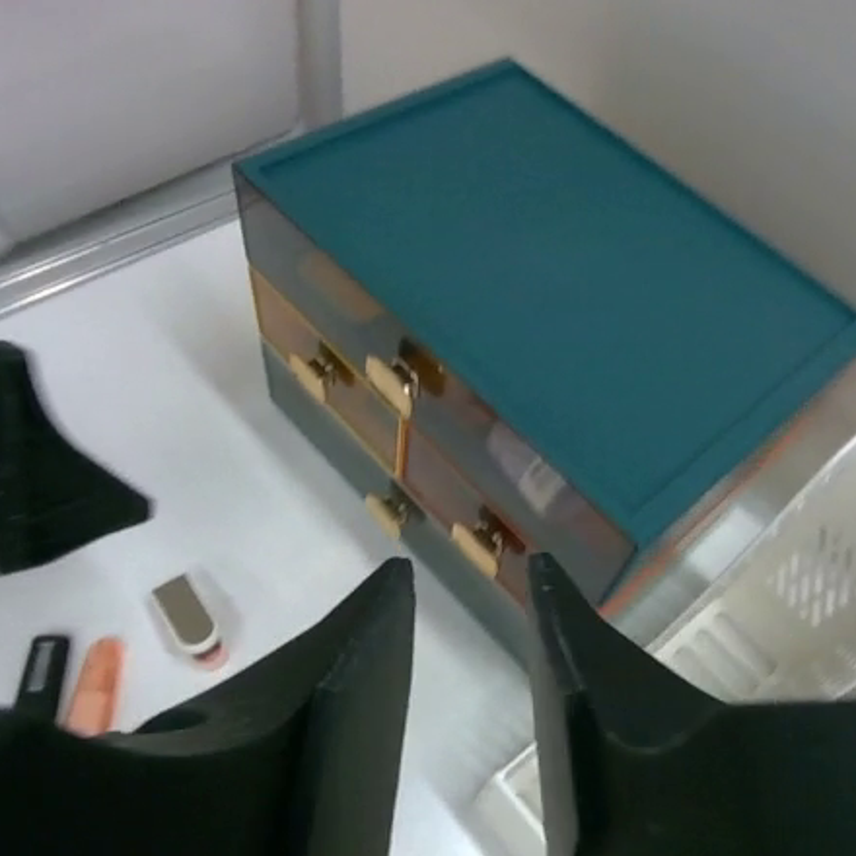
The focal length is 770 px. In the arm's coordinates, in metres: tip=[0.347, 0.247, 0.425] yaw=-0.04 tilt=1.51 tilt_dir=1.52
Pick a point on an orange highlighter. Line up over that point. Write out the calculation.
Orange highlighter: pixel (94, 701)
Where the gripper would land: (402, 791)
Error right in the picture ≈ -0.185 m
Error up in the picture ≈ 0.100 m
Picture right, in the arm's axes = (cos(yaw), sin(yaw)) = (cos(-0.04), sin(-0.04)) = (0.999, -0.040)
Picture up, in the arm's axes = (-sin(yaw), cos(yaw)) = (0.040, 0.999)
Move = error right * picture right + error up * picture up = -0.185 * (0.999, -0.040) + 0.100 * (0.040, 0.999) = (-0.181, 0.107) m
Goal = tip + move = (0.347, 0.247) + (-0.181, 0.107) = (0.166, 0.354) m
Length of the move = sqrt((-0.181)^2 + 0.107^2) = 0.210 m
Lined up before the move (within 0.02 m)? 0.210 >= 0.02, so no
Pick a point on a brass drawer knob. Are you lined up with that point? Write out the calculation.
Brass drawer knob: pixel (397, 384)
Where the gripper would land: (402, 791)
Error right in the picture ≈ -0.016 m
Error up in the picture ≈ 0.215 m
Picture right, in the arm's axes = (cos(yaw), sin(yaw)) = (cos(-0.04), sin(-0.04)) = (0.999, -0.040)
Picture up, in the arm's axes = (-sin(yaw), cos(yaw)) = (0.040, 0.999)
Move = error right * picture right + error up * picture up = -0.016 * (0.999, -0.040) + 0.215 * (0.040, 0.999) = (-0.007, 0.215) m
Goal = tip + move = (0.347, 0.247) + (-0.007, 0.215) = (0.340, 0.462) m
Length of the move = sqrt((-0.007)^2 + 0.215^2) = 0.215 m
Lined up (within 0.02 m)? 0.215 >= 0.02, so no
